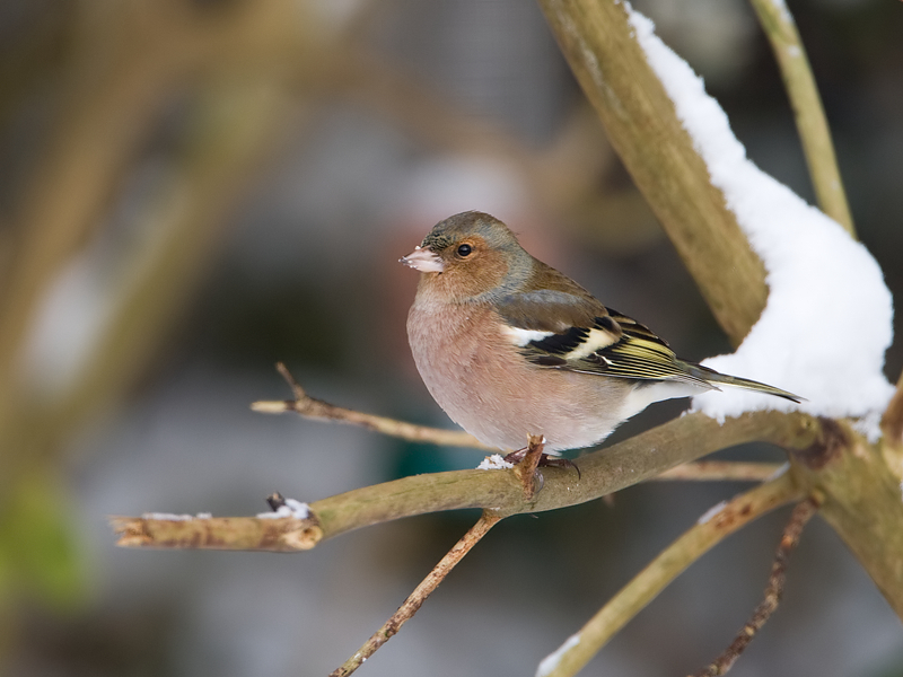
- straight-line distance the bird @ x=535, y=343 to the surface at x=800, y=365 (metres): 0.087
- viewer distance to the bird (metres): 0.456
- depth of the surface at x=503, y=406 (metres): 0.441
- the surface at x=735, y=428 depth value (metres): 0.429
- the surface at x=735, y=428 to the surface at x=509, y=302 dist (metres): 0.089
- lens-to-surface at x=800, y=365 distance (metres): 0.441
